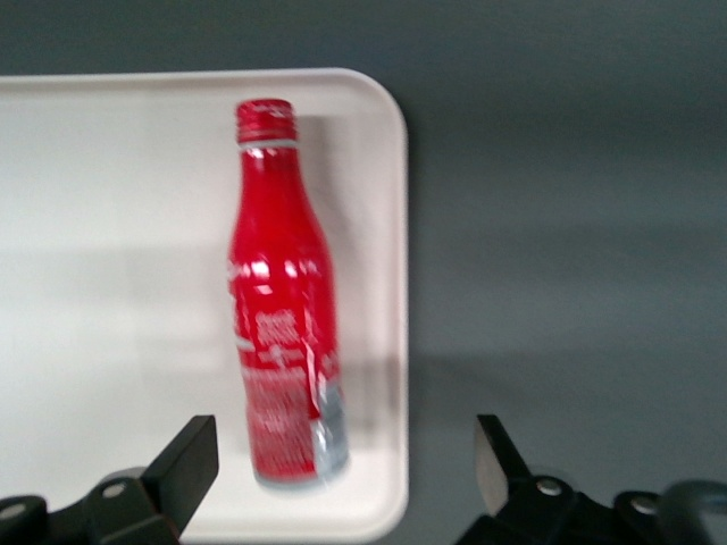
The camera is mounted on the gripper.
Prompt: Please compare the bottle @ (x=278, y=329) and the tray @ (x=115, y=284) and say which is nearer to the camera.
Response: The bottle.

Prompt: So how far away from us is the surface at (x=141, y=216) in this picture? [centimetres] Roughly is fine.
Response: 24 centimetres.

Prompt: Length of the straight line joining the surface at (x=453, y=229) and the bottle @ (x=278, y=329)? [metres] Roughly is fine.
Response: 0.11 metres.

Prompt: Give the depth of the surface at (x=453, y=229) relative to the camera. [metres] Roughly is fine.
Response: 0.24 metres.

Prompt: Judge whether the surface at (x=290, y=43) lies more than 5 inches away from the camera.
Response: Yes.

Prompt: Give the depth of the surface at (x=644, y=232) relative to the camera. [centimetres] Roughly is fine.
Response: 24 centimetres.

